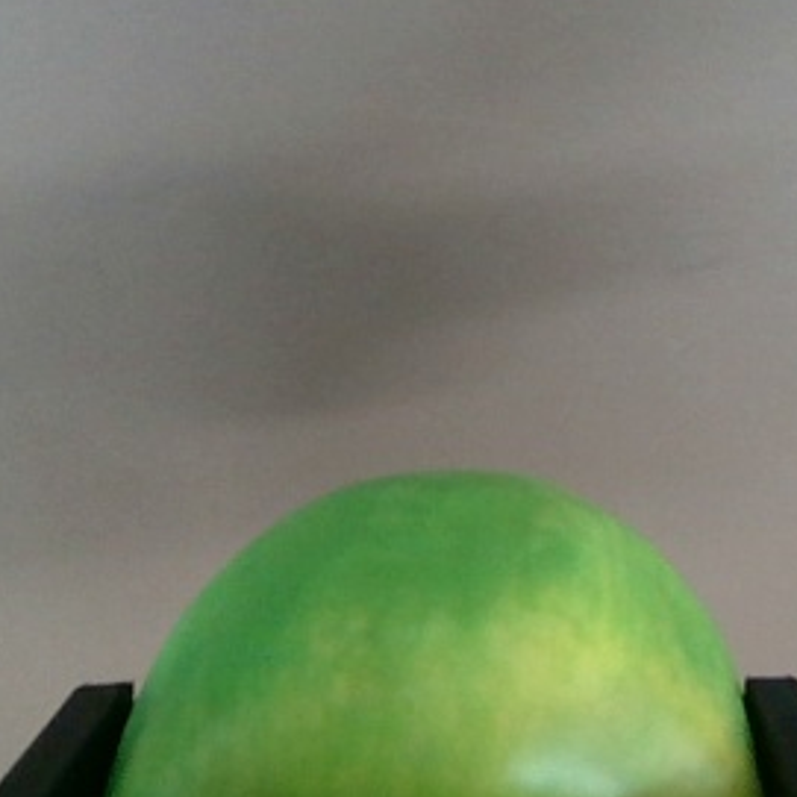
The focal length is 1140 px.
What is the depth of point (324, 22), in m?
0.336
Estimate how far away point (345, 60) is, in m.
0.341
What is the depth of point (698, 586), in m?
0.417
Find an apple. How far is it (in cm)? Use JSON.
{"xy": [433, 760], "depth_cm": 11.2}
